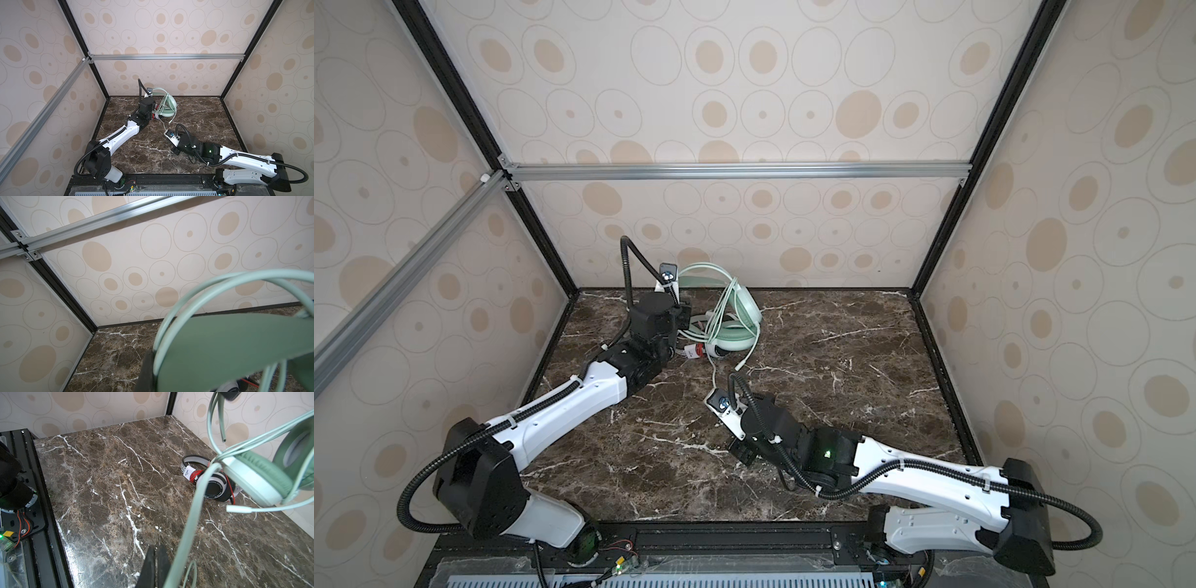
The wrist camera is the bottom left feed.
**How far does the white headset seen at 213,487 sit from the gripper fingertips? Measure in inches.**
13.0

